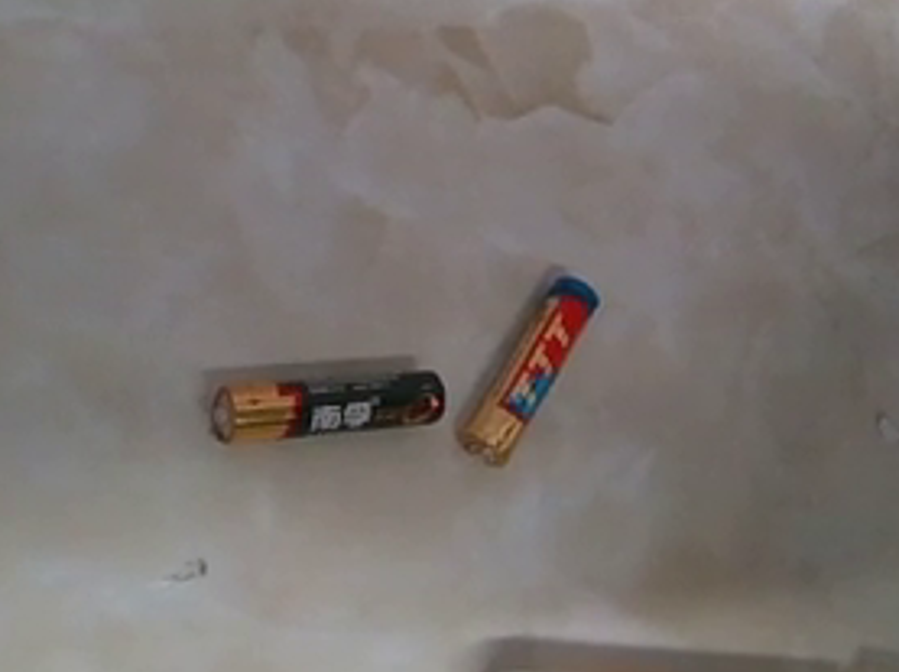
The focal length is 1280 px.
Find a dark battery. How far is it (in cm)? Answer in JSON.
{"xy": [254, 413], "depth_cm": 22.0}
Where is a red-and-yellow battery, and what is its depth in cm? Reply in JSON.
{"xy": [566, 310], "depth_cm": 25.8}
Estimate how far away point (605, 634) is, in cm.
25.5
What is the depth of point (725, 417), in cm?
28.4
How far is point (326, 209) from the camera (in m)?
0.247
